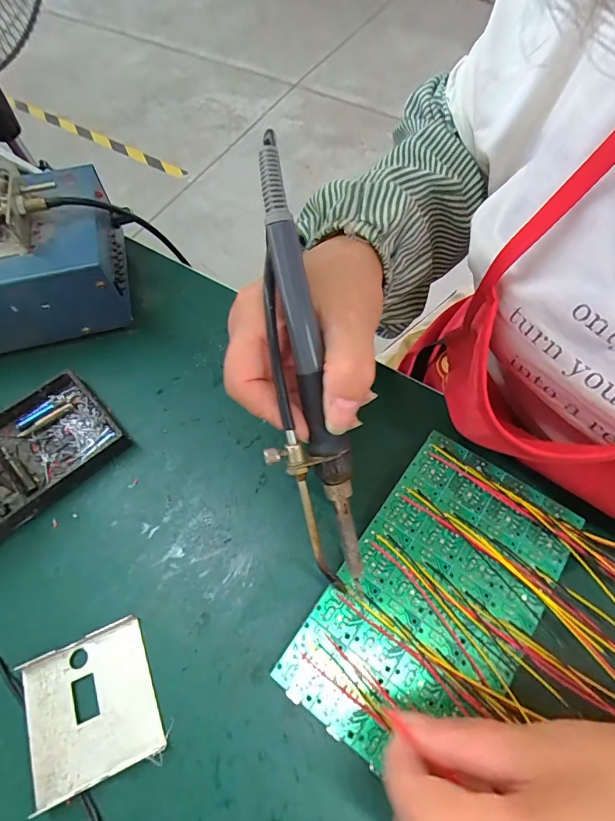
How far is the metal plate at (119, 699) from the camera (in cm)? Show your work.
Edges: (135, 618), (29, 816)
Physical span parallel to the image plane ≈ 12.1 cm
Apparent span = √((135 - 29)² + (816 - 618)²) = 225 px
Focal length ≈ 430 px
Distance from the camera = focal length · physical span / apparent span = 430 · 12.1 / 225 = 23.1 cm
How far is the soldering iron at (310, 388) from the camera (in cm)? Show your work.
Edges: (259, 152), (359, 581)
Physical span parallel to the image plane ≈ 20.0 cm
Apparent span = √((359 - 259)² + (581 - 152)²) = 441 px
Distance from the camera = focal length · physical span / apparent span = 430 · 20.0 / 441 = 19.5 cm
